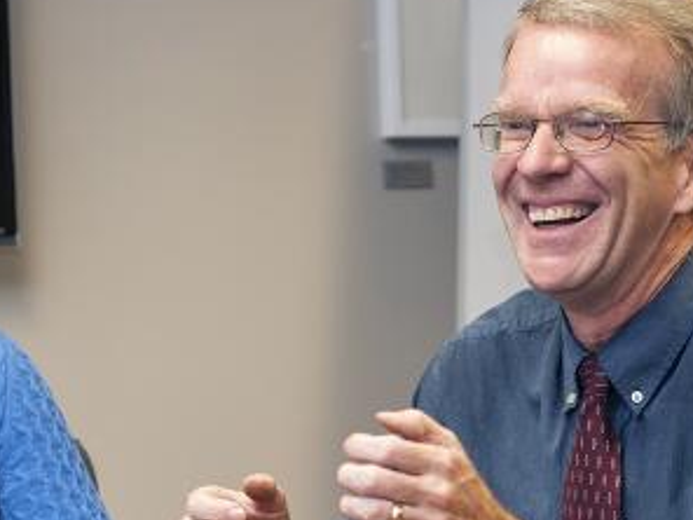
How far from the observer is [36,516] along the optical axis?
178cm

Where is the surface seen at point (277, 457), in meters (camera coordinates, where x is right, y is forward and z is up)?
(-0.12, 3.31, -0.34)

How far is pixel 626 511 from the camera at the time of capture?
4.69 feet

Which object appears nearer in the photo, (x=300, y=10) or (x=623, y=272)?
(x=623, y=272)

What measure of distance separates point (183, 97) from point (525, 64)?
1.82 meters

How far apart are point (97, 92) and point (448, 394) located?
1.70m

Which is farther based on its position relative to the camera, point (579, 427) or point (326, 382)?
point (326, 382)

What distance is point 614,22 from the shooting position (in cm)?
141

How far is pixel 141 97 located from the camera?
3.18 meters

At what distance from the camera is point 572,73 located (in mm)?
1412

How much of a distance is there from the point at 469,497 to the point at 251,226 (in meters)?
2.00

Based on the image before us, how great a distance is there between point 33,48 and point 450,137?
0.70m

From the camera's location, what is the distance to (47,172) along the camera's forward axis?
10.3ft

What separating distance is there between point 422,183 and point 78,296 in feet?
2.03

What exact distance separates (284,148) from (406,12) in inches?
12.0

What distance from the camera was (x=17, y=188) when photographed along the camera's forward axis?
3.11 m

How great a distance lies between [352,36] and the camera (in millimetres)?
3266

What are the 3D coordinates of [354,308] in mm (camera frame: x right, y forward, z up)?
(14, 3326, -83)

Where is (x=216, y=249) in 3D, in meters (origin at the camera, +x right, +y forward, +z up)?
(-0.22, 3.24, 0.02)

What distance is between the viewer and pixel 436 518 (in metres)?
1.27
